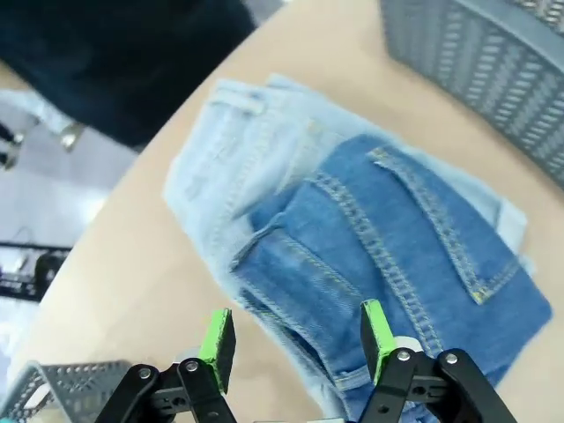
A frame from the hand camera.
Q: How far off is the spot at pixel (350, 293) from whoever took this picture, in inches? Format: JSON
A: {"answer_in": 7.6}
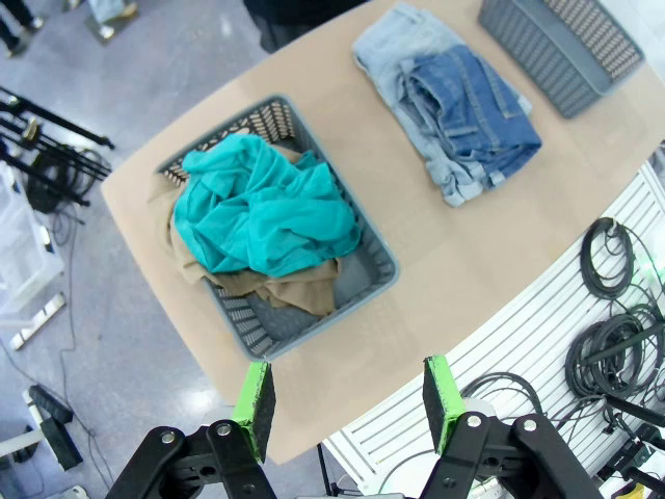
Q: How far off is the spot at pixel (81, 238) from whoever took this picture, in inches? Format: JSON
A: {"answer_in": 60.5}
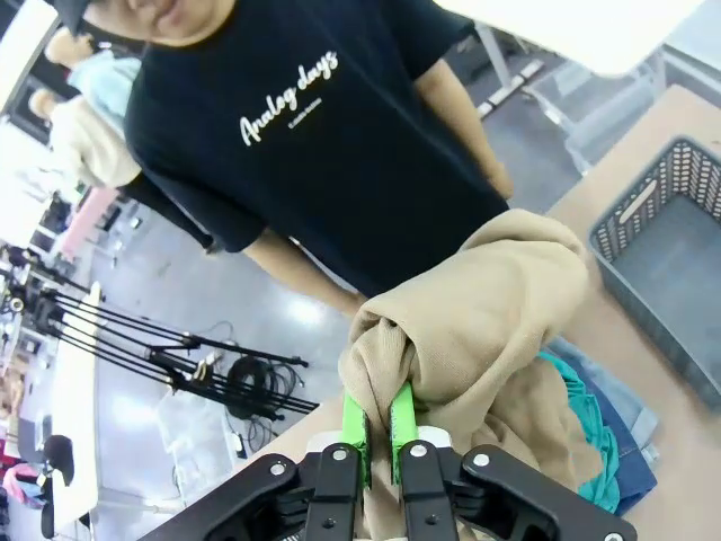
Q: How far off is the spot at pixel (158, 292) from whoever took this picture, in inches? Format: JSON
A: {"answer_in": 126.1}
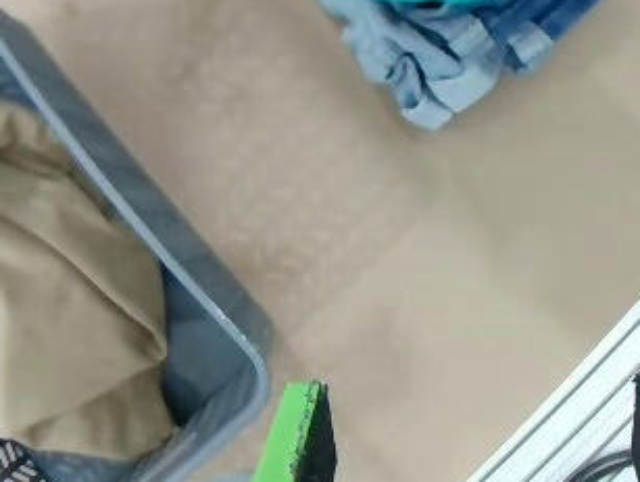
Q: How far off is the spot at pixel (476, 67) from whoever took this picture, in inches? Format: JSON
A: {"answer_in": 16.9}
